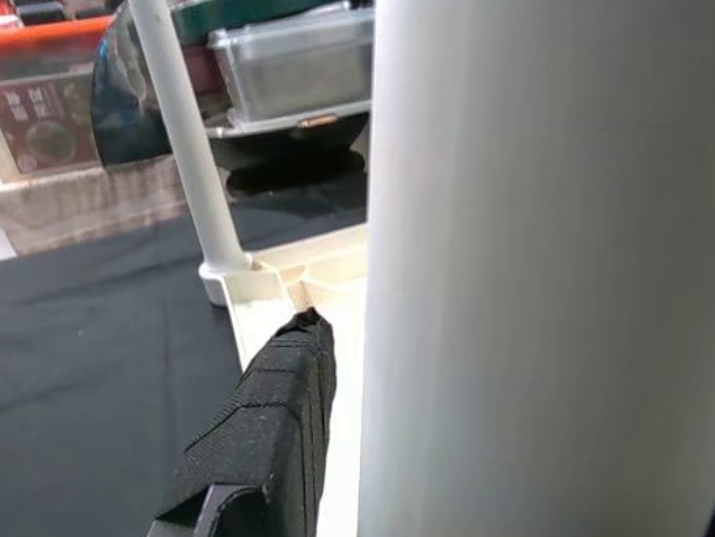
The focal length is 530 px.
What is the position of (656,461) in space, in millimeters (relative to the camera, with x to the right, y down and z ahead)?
(31, 20, 53)

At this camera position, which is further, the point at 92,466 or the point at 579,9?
the point at 92,466

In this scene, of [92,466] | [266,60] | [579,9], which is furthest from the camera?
[266,60]

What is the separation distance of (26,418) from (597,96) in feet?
1.684

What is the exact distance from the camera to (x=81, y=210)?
1105mm

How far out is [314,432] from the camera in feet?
0.263

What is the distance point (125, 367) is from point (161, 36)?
0.293 metres

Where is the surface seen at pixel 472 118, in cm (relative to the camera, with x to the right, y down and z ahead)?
(1.0, -1.3, 4.6)

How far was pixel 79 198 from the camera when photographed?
3.594 ft

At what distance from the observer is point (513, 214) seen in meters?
0.047

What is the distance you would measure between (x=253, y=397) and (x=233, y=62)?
816mm

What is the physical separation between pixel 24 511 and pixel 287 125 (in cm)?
62.9

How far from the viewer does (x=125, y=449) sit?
1.291 ft

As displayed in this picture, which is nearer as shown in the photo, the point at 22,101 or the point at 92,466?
the point at 92,466

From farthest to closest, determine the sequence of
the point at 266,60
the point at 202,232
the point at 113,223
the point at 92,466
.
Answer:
the point at 113,223, the point at 266,60, the point at 202,232, the point at 92,466

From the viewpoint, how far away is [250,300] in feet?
1.631

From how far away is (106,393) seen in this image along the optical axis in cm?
45.5

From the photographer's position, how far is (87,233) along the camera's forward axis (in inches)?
44.23

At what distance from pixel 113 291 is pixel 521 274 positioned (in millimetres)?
643

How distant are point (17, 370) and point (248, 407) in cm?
53.5

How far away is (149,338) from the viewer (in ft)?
1.706

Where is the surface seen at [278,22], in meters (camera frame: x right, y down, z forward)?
(-0.122, -0.380, 0.816)

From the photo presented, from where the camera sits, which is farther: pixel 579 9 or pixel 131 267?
pixel 131 267
